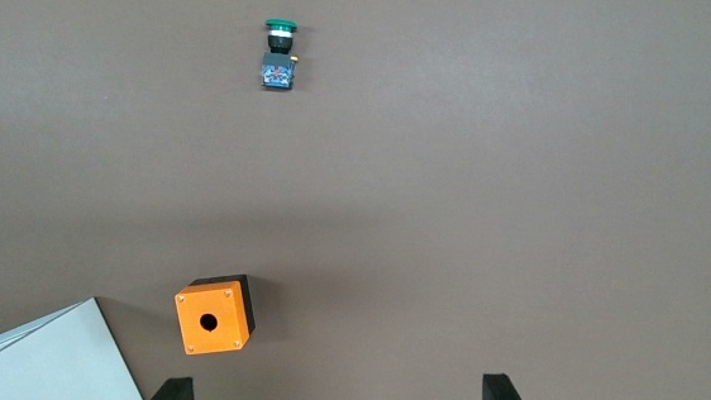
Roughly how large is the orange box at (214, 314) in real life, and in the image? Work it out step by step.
Real size ≈ 8.9 cm
Endpoints: (209, 279), (220, 350)
Size in pixels = sqrt((220 - 209)^2 + (350 - 279)^2) = 72 px
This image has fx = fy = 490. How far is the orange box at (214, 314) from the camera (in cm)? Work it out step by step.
Distance from the camera = focal length * real size / size in pixels = 490 * 8.9 / 72 = 60.6 cm
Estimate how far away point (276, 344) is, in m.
0.66
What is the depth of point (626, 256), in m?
0.63
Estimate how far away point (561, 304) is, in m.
0.64
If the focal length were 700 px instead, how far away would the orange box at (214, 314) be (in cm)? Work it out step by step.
Distance from the camera = focal length * real size / size in pixels = 700 * 8.9 / 72 = 86.5 cm
